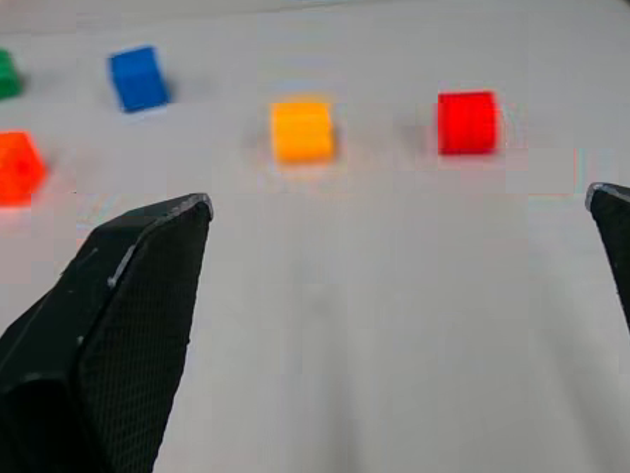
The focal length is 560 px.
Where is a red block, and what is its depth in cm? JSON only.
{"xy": [468, 115], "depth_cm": 27.6}
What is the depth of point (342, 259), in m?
0.239
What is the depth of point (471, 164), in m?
0.285
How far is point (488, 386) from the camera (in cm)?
19.0
